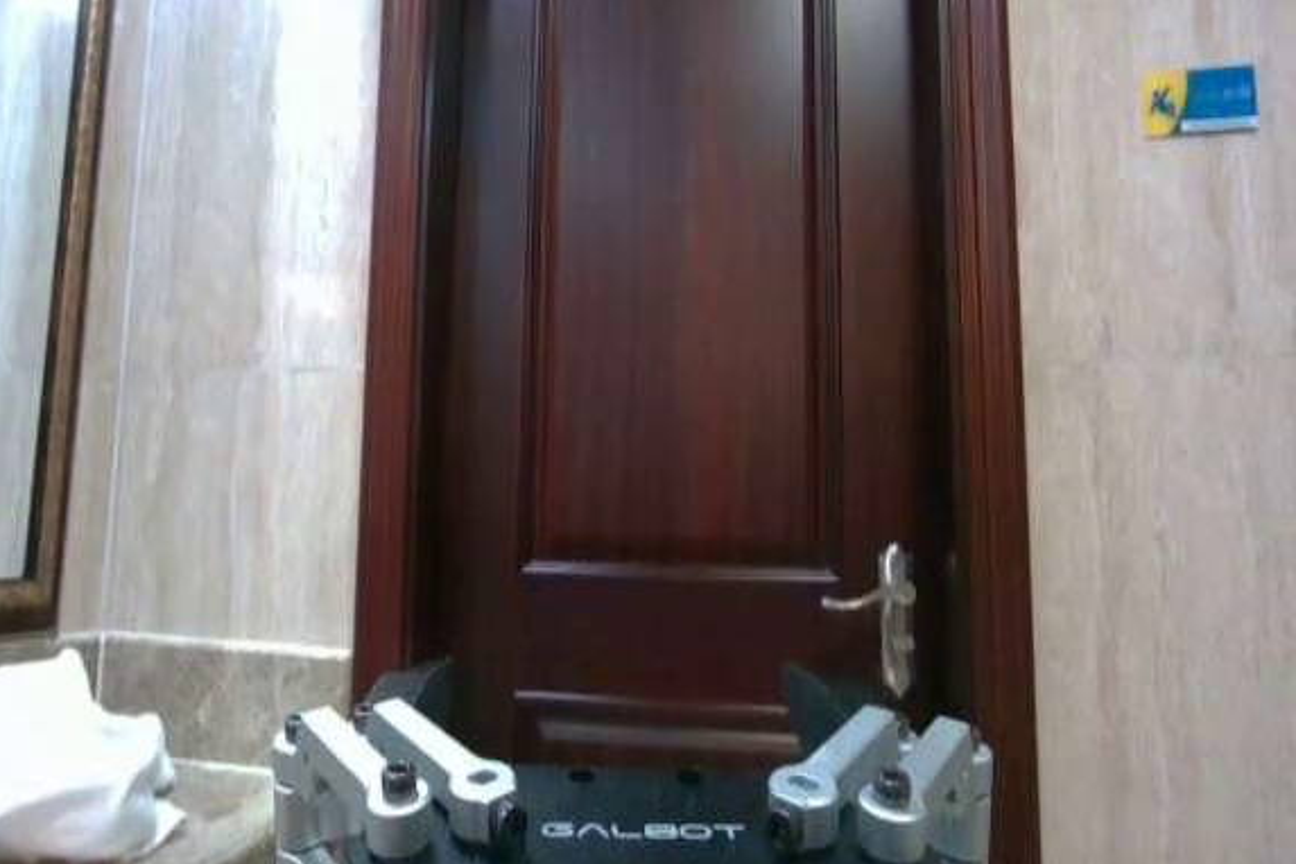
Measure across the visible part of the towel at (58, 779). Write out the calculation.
True span ≈ 17.9 cm
Opposite edges: (58, 654), (58, 860)
Apparent span = 860 − 654 = 206 px
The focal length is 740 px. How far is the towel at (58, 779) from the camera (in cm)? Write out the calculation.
Depth = focal length × true span ÷ apparent span = 740 × 17.9 ÷ 206 = 64.3 cm
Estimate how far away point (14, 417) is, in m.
1.01
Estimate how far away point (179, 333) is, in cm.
100.8
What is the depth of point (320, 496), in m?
0.96
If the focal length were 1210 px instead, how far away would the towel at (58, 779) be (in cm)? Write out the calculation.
Depth = focal length × true span ÷ apparent span = 1210 × 17.9 ÷ 206 = 105.1 cm
